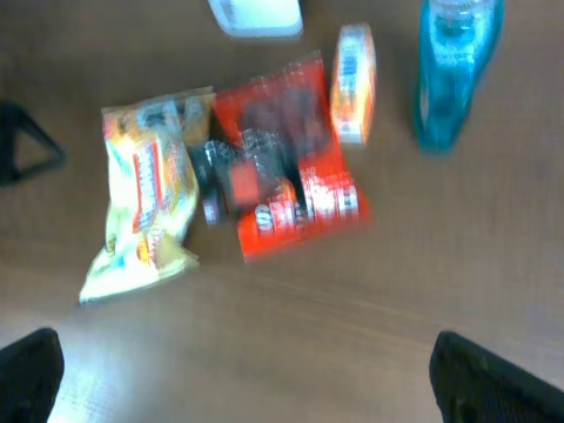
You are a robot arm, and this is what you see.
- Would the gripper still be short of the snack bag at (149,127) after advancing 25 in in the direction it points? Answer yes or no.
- No
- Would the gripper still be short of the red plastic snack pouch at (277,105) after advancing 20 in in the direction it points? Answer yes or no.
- No
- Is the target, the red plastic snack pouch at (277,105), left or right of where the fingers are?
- Right
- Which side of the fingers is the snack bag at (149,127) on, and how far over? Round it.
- 4 in left
